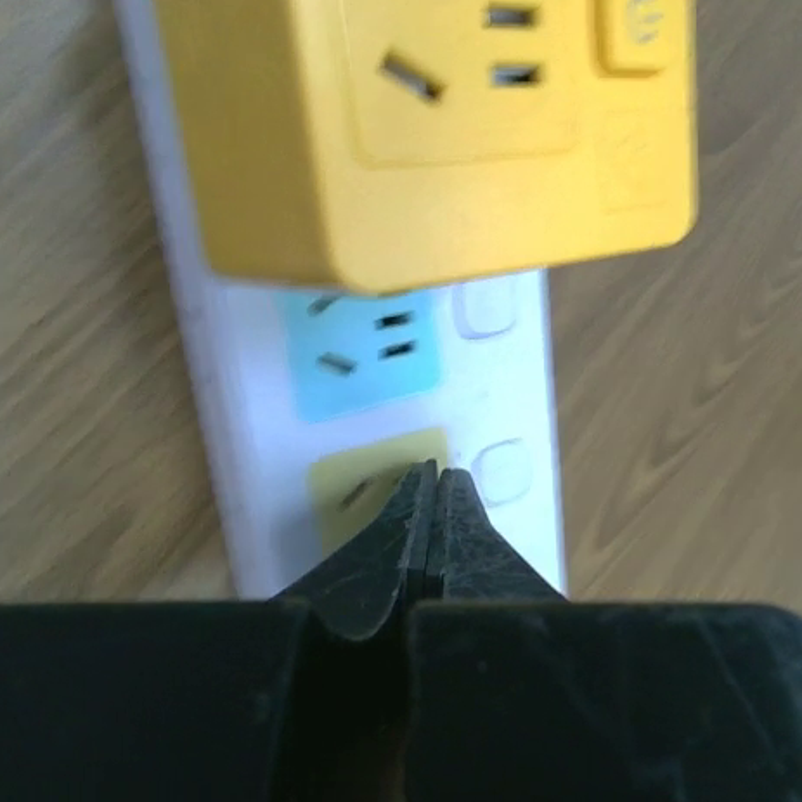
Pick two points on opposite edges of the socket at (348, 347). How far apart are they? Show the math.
Physical size ≈ 3.1 cm
Edges: (288, 358), (433, 332)
Size in pixels = √((433 − 288)² + (358 − 332)²) = 147 px
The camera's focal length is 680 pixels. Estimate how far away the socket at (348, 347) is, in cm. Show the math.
Distance from the camera = focal length × physical size ÷ size in pixels = 680 × 3.1 ÷ 147 = 14.3 cm
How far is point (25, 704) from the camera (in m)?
0.031
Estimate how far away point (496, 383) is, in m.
0.157
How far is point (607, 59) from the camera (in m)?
0.084
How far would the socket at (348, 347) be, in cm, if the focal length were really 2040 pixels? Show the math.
Distance from the camera = focal length × physical size ÷ size in pixels = 2040 × 3.1 ÷ 147 = 43.0 cm
